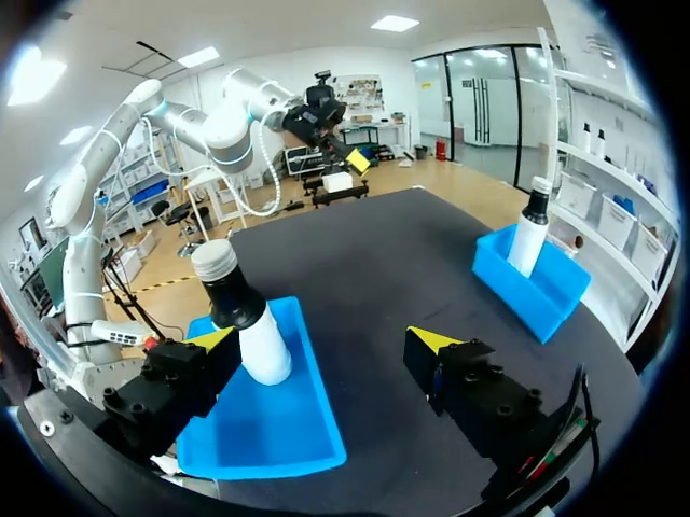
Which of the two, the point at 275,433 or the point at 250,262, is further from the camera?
the point at 250,262

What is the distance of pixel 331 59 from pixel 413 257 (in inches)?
180.69

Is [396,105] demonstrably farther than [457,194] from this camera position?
Yes

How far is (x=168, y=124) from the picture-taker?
0.429m

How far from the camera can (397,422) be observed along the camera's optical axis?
20.3cm

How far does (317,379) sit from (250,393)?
4.67 inches

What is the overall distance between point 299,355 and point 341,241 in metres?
0.311

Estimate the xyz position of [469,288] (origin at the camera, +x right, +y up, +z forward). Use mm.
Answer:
(252, -67, 360)

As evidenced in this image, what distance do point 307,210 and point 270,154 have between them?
195.6 centimetres

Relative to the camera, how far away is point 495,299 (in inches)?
12.68

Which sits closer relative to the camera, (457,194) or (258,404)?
(258,404)

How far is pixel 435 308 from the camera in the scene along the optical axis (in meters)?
0.340

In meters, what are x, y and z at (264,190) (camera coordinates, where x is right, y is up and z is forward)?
(-1.116, 1.028, 3.588)

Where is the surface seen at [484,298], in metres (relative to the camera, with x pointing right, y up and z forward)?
(0.270, -0.083, 0.332)

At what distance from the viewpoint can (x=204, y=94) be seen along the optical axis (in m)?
2.883

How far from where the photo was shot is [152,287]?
1.737m

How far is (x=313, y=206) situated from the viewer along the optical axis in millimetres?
2679

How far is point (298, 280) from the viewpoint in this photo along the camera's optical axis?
0.446m

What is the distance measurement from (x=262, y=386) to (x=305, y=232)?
42.0cm

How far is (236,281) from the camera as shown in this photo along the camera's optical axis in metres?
0.194

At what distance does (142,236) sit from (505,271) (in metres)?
3.578

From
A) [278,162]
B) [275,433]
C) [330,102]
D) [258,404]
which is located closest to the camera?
[275,433]

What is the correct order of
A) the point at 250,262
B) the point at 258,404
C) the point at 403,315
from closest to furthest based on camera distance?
the point at 258,404 → the point at 403,315 → the point at 250,262
